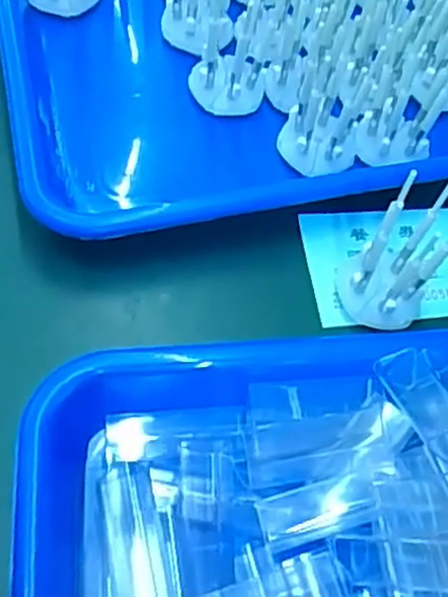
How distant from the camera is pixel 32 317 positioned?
32.6 centimetres

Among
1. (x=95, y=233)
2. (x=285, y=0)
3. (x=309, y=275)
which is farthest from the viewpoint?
(x=285, y=0)

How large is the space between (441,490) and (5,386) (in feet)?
0.560

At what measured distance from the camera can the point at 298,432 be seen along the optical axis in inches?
11.08

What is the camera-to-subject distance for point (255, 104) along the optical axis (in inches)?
15.05

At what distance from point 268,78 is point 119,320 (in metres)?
0.148

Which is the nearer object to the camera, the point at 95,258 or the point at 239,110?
the point at 95,258

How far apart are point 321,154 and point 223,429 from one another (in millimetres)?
154

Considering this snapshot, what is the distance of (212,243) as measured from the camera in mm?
343

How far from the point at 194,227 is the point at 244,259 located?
0.033m

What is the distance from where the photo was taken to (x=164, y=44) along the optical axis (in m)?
0.402

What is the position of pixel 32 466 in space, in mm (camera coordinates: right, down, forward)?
(-68, 59, 279)

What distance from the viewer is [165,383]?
0.288 metres

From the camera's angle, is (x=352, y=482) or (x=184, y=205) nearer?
(x=352, y=482)

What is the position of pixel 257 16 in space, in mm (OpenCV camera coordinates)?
(19, -160, 407)

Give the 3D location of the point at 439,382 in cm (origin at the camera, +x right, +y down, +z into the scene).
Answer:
(8.6, 3.3, 29.8)

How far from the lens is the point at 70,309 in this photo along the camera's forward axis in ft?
1.091

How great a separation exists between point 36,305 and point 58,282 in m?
0.017

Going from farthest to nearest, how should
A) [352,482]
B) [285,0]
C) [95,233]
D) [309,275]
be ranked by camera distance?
[285,0] > [309,275] > [95,233] > [352,482]

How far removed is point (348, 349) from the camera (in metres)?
0.291

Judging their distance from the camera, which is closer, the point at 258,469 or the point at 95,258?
the point at 258,469

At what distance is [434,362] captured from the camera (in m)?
0.296

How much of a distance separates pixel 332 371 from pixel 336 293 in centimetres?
5.4
